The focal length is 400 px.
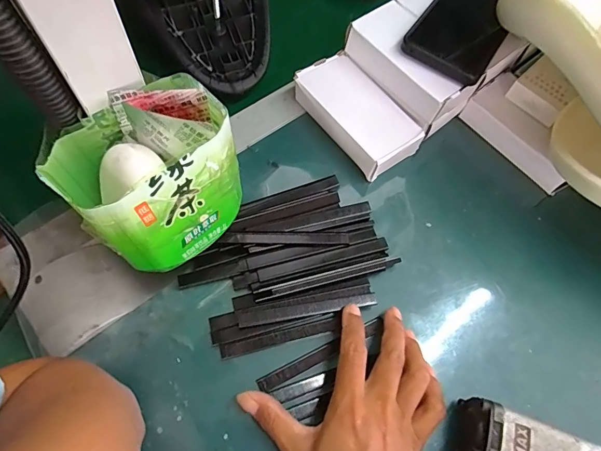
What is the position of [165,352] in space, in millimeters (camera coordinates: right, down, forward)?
(-104, 97, 309)

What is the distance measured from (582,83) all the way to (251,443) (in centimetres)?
34.4

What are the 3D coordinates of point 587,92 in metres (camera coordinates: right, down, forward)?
(0.202, -0.093, 0.283)

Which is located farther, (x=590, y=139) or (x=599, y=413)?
(x=590, y=139)

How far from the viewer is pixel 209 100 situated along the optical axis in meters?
0.254

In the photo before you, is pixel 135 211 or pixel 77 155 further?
pixel 77 155

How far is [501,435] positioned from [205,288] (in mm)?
234

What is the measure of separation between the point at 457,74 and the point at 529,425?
0.285 m

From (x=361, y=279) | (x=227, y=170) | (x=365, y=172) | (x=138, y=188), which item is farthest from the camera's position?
(x=365, y=172)

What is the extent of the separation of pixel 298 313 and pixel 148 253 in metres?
0.125

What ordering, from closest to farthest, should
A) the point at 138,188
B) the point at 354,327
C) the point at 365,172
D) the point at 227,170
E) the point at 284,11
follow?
the point at 138,188
the point at 227,170
the point at 354,327
the point at 365,172
the point at 284,11

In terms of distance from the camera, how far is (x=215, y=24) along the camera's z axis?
1.351 ft

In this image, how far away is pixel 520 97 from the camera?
1.306 ft

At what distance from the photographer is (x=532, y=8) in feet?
0.964

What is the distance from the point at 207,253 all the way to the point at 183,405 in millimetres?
116

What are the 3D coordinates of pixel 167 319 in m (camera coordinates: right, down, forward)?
(-0.105, 0.074, 0.320)

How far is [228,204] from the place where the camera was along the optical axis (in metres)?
0.285

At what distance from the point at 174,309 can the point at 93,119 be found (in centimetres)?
15.4

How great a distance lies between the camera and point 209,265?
0.333 m

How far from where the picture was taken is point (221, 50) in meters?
0.418

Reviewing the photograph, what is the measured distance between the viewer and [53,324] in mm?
309

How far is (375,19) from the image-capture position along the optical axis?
397mm

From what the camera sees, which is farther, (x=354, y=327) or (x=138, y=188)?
(x=354, y=327)
